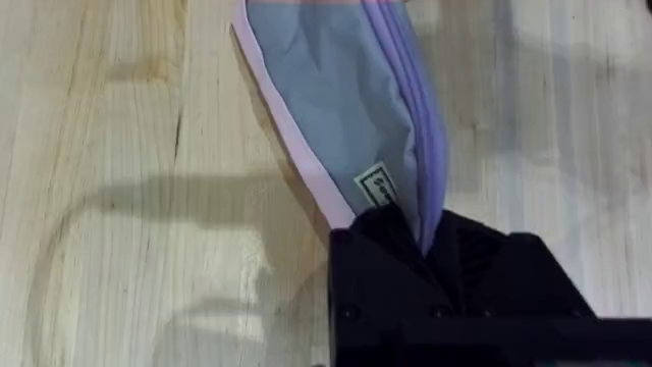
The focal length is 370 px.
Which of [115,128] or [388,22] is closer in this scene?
[388,22]

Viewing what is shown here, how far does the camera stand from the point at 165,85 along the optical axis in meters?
0.24

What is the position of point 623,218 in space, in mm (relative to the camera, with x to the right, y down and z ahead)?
(239, 25, 294)

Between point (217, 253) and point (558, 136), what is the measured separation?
0.891 feet

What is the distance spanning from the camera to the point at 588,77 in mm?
305

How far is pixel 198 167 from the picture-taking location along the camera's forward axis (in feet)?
0.78

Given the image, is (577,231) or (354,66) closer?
(354,66)

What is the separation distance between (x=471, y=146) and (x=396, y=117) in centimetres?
12.8

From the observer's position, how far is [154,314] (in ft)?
0.73

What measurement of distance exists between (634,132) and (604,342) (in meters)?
0.29

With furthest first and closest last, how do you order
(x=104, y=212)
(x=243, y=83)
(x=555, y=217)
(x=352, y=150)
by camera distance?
(x=555, y=217), (x=243, y=83), (x=104, y=212), (x=352, y=150)

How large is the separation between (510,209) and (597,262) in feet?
0.27

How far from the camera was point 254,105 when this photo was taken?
250mm

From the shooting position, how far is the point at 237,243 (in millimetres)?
237

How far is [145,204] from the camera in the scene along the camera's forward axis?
230 mm

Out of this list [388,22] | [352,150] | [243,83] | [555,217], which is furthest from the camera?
[555,217]

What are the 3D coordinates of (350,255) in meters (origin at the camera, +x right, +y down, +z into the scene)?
(0.011, 0.028, 0.152)

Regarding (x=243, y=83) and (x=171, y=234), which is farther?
(x=243, y=83)

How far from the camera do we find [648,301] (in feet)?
0.95

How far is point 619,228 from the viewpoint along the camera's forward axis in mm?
292

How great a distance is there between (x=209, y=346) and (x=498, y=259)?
0.17 metres

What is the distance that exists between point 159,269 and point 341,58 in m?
0.16

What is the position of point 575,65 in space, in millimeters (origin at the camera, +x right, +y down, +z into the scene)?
(206, -99, 303)
